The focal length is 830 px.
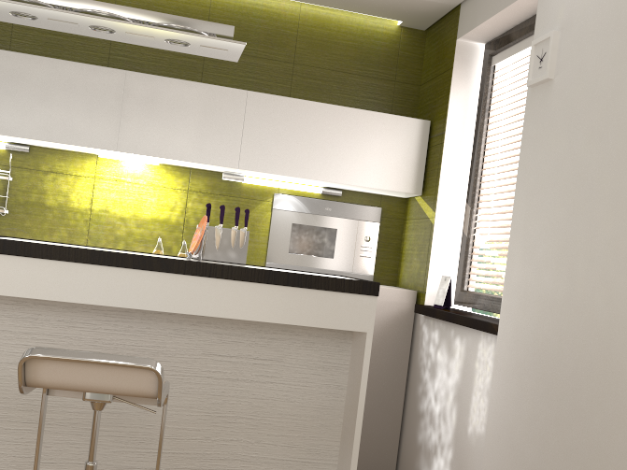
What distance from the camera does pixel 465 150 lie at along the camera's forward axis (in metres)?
4.56

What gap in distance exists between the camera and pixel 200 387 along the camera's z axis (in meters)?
3.24

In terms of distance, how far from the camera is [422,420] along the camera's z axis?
4.31 meters

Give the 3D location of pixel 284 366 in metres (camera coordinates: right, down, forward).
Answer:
(-0.12, 0.53, 3.30)

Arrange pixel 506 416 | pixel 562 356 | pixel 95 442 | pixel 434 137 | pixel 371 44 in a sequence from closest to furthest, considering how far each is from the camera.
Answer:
pixel 95 442 < pixel 562 356 < pixel 506 416 < pixel 434 137 < pixel 371 44

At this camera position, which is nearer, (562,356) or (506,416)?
(562,356)

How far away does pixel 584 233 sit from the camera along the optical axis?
271 cm

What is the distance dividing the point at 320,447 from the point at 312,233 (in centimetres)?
184

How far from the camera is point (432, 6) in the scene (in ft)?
15.2

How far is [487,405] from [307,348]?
33.6 inches

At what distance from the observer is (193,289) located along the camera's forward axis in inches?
119

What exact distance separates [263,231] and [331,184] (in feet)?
1.62

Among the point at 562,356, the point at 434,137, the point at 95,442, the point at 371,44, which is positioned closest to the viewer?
the point at 95,442

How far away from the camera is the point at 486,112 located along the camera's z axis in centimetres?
448

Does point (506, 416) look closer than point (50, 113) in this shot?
Yes

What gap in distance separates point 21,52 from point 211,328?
2.31 m

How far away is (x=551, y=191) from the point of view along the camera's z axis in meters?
2.97

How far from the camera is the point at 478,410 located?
362 centimetres

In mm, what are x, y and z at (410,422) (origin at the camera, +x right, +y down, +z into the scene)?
(533, 1030, 4494)

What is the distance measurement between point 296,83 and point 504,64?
28.7 feet

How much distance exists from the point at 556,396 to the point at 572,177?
0.75 meters

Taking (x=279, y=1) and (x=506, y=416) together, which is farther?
(x=279, y=1)

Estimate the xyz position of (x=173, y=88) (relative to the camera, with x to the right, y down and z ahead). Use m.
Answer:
(-0.75, -0.78, 4.48)
